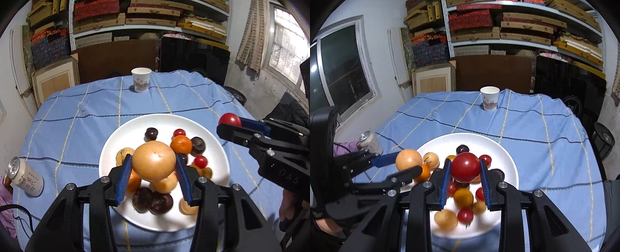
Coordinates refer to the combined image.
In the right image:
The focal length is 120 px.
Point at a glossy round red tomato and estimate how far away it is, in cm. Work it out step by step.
Location: (465, 170)
Opposite edges: (465, 152), (465, 183)
Apparent size = 183 - 152 = 31 px
True size: about 3.0 cm
Distance = focal length * true size / apparent size = 120 * 3.0 / 31 = 11.6 cm
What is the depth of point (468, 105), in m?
0.51
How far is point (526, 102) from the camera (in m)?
0.48
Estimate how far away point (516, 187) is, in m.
0.19
